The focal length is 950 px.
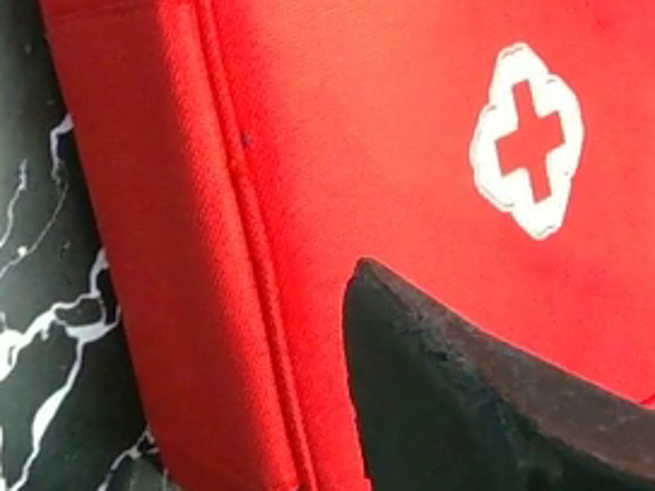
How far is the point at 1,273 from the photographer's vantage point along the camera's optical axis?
319mm

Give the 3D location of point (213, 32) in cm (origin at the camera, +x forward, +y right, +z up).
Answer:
(25.8, -3.1, 5.9)

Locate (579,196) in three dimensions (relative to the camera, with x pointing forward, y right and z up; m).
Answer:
(0.351, 0.087, 0.018)

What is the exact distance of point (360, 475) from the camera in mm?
304

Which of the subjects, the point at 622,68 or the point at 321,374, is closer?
the point at 321,374

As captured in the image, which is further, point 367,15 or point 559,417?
point 367,15

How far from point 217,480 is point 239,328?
6.8 cm

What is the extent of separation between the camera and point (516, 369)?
0.339 feet

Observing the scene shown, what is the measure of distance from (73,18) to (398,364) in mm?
208

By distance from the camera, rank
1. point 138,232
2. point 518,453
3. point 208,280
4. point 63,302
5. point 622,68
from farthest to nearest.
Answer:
point 622,68 → point 63,302 → point 138,232 → point 208,280 → point 518,453

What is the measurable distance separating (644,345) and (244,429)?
0.170 m

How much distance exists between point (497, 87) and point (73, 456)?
0.199 metres

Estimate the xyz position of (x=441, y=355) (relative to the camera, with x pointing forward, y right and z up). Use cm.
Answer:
(10.6, 1.2, -1.1)

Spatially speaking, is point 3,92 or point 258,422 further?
point 3,92

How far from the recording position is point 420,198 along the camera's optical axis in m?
0.305

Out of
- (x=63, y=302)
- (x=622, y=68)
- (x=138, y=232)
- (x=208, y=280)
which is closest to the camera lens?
(x=208, y=280)

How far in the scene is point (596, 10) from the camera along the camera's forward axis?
0.348 m

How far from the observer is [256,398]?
0.288 meters

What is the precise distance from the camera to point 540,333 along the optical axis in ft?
1.136

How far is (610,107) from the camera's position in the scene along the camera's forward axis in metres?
0.358

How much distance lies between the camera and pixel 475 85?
315 millimetres

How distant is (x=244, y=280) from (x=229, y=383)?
0.036 m

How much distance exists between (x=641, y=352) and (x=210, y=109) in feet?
0.677
